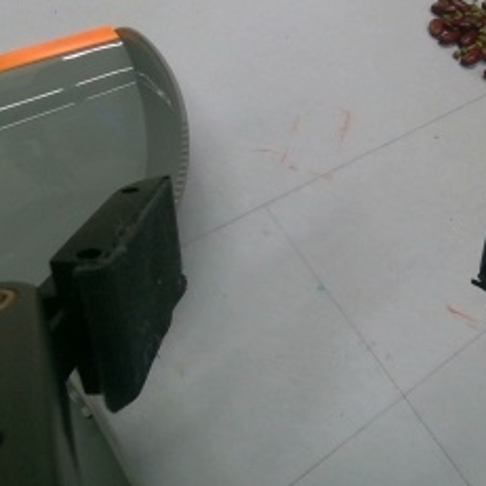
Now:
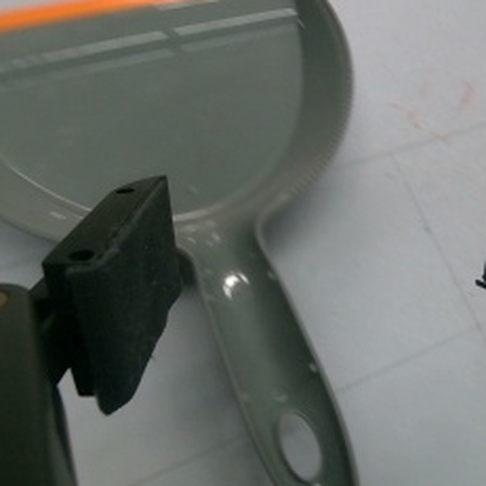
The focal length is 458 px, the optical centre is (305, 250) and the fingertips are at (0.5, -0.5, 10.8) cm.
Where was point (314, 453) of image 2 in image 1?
out of view
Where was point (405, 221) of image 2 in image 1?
[293, 284]
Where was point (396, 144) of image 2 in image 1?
[270, 193]
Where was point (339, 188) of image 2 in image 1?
[207, 260]
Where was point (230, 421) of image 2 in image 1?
out of view
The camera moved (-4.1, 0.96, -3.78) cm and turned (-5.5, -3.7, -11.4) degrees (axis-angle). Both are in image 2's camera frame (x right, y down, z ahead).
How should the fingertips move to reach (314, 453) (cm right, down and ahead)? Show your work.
In image 1: out of view, so can't triangulate
Depth by eye ≈ 16.8 cm
Right of the camera = (x − centre x) × depth ÷ focal length = (314 − 305) × 16.8 ÷ 458 = 0.3 cm
Down from the camera = (y − centre y) × depth ÷ focal length = (453 − 250) × 16.8 ÷ 458 = 7.4 cm
Offset = (right, down, depth) − fingertips = (0.3, 7.4, 16.8) − (0.5, -0.5, 10.8) = (-0.2, 7.9, 6.0) cm
Would the fingertips close on that exact spot? no
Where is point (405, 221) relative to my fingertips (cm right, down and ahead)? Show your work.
In image 1: (293, 284)
Lens distortion: small
Corrected for the turn = (293, 284) rotated by (5.5, 3.7, 11.4) degrees = (320, 240)
Shift in x = 320 − 405 = -85 px
Pixels from centre = 320 − 305 = 15 px
Depth = (focal length × move right − pixels from centre × move ahead) ÷ shift = (458 × (-4.1) − 15 × (-3.78)) ÷ (-85) = (-1877.8 − (-56.7)) ÷ (-85) = -1821.1 ÷ (-85) = 21.4 cm
Right of the camera = (x − centre x) × depth ÷ focal length = (405 − 305) × 21.4 ÷ 458 = 4.7 cm
Down from the camera = (y − centre y) × depth ÷ focal length = (221 − 250) × 21.4 ÷ 458 = -1.4 cm
Offset = (right, down, depth) − fingertips = (4.7, -1.4, 21.4) − (0.5, -0.5, 10.8) = (4.2, -0.9, 10.6) cm
Would the fingertips close on that exact spot? no
